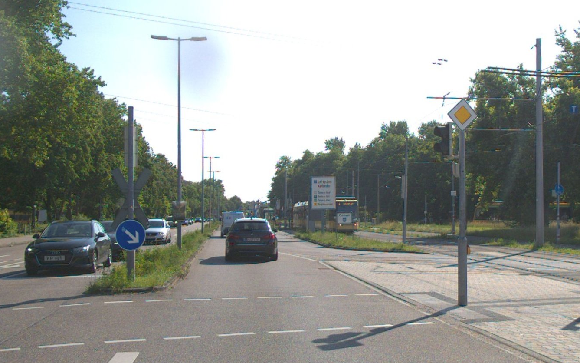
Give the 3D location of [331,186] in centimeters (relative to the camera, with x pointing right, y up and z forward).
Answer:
(321, -38, 5387)

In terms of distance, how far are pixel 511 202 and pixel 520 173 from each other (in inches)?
95.1

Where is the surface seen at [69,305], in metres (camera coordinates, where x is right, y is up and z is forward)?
(-3.69, -1.99, 11.92)

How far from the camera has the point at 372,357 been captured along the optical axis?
7427mm

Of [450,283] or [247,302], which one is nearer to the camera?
[247,302]

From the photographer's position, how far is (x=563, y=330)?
913cm

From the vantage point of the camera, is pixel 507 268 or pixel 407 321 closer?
pixel 407 321

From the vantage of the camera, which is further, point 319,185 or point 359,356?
point 319,185

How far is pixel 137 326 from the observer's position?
378 inches

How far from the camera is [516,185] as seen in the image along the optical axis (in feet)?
191

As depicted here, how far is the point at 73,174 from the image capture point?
72.4 m

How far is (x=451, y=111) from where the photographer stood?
12.4m

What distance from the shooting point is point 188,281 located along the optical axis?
16448 millimetres

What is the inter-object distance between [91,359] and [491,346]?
14.8 ft

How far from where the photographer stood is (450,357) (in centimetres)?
735

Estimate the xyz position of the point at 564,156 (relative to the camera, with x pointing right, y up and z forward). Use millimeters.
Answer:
(21888, 1935, 54876)

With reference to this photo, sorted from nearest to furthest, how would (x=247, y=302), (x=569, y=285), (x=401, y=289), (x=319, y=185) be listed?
1. (x=247, y=302)
2. (x=401, y=289)
3. (x=569, y=285)
4. (x=319, y=185)

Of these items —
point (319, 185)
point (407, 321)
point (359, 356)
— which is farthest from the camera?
point (319, 185)

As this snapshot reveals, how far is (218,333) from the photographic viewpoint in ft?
29.7

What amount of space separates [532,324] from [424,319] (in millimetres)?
1561

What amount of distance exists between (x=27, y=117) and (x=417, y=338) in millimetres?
45937

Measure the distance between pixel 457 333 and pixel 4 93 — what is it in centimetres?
5345

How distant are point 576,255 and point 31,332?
24.2m
